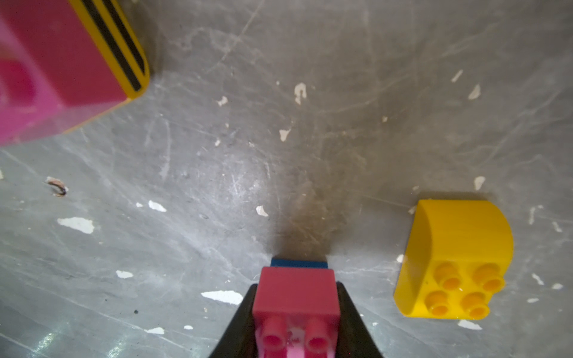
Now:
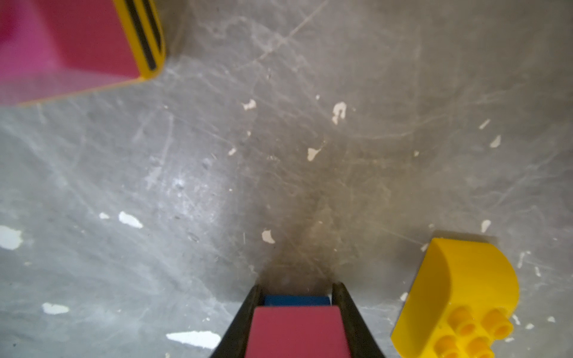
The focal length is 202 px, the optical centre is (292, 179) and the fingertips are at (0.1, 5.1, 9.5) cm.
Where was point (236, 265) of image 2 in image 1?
[241, 237]
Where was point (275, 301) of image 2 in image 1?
[278, 263]
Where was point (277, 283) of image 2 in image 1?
[278, 250]
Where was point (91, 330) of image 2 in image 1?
[150, 289]
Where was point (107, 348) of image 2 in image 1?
[163, 303]
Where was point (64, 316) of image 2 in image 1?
[131, 280]
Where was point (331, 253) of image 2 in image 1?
[319, 221]
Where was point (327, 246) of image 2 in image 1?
[314, 216]
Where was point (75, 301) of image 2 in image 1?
[135, 268]
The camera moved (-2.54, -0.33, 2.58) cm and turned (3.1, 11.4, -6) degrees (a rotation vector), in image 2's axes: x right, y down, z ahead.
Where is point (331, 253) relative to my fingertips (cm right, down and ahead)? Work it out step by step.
Same point in image 1: (319, 221)
Lens distortion: small
Without the rotation = (319, 221) rotated by (-3.1, -11.4, 6) degrees = (274, 233)
Shift in x = 274 - 331 = -57 px
Pixels from centre = 274 - 292 = -18 px
Depth = (focal length * move right - pixels from centre * move ahead) / shift = (202 * (-2.54) - (-18) * 2.58) / (-57) = (-513.08 - (-46.44)) / (-57) = -466.64 / (-57) = 8.2 cm
Right of the camera: about 1.5 cm
Down from the camera: about 2.8 cm
From the fingertips = (right, down, depth) - fingertips = (1.5, 2.8, 8.2) - (0.1, 5.1, 9.5) = (1.4, -2.3, -1.3) cm
Would the fingertips close on that exact spot? no
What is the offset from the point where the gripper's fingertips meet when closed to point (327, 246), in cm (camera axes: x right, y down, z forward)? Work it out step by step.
Same point in image 1: (314, 216)
Lens distortion: small
Without the rotation = (314, 216) rotated by (-3.1, -11.4, 6) degrees = (269, 227)
Shift in x = 269 - 327 = -58 px
Pixels from centre = 269 - 292 = -23 px
Depth = (focal length * move right - pixels from centre * move ahead) / shift = (202 * (-2.54) - (-23) * 2.58) / (-58) = (-513.08 - (-59.34)) / (-58) = -453.74 / (-58) = 7.8 cm
Right of the camera: about 1.3 cm
Down from the camera: about 2.4 cm
From the fingertips = (right, down, depth) - fingertips = (1.3, 2.4, 7.8) - (0.1, 5.1, 9.5) = (1.2, -2.7, -1.7) cm
Would the fingertips close on that exact spot? no
